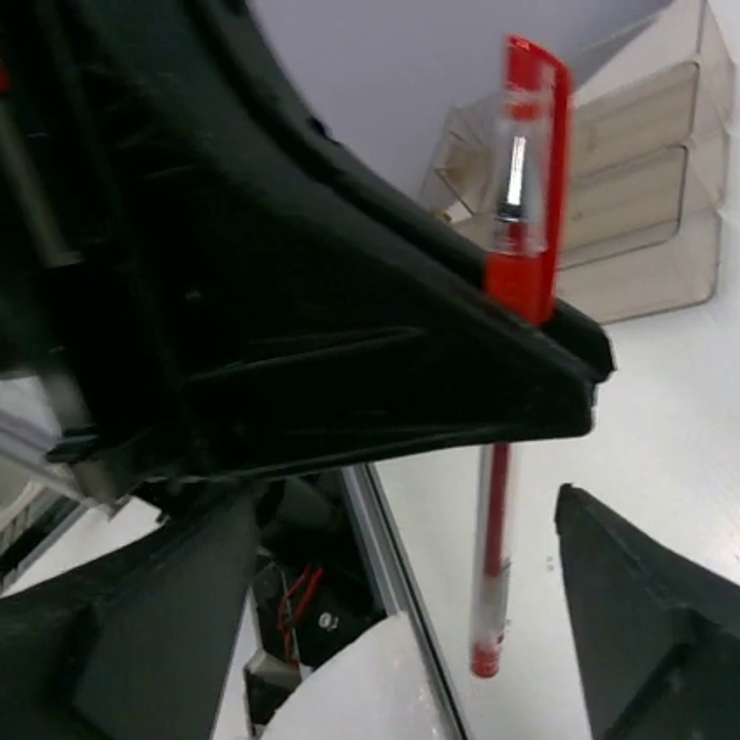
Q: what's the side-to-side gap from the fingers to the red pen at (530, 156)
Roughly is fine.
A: 2 centimeters right.
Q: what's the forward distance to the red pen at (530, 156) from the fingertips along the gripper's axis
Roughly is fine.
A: 3 centimeters.
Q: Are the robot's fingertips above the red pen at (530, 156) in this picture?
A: No.
